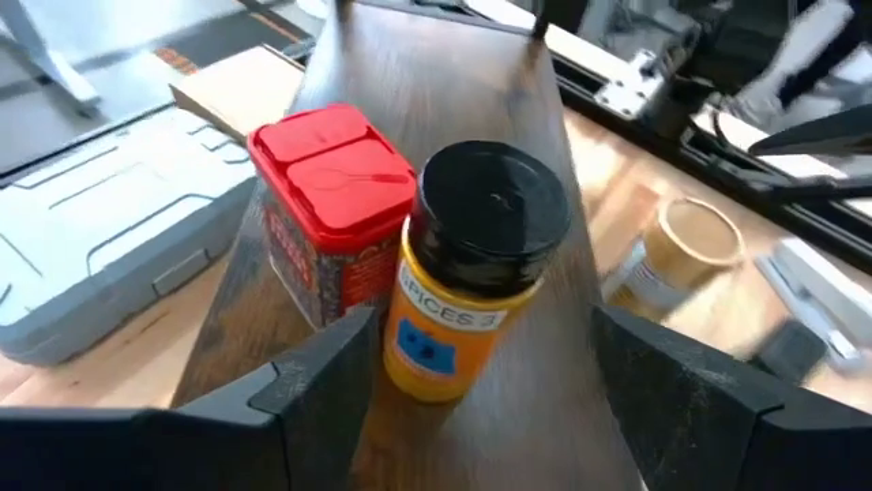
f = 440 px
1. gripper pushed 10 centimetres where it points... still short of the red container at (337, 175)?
no
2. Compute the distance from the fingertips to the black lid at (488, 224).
2.6 centimetres
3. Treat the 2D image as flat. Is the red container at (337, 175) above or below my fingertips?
above
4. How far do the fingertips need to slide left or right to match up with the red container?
left: 4.6 centimetres
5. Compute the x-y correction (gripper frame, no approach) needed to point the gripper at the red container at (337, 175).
left: 4.6 centimetres and up: 2.7 centimetres
